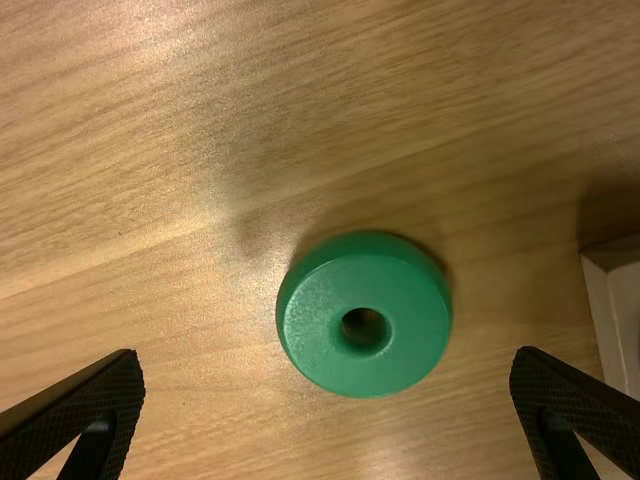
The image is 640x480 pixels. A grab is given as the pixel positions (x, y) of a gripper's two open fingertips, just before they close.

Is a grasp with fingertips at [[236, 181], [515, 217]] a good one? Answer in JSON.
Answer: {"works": false, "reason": "misses"}

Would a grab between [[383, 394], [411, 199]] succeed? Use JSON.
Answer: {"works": true}

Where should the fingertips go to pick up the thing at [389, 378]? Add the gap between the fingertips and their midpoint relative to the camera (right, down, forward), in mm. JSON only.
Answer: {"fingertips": [[252, 312], [476, 295]], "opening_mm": 78, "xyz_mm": [14, 23, 137]}

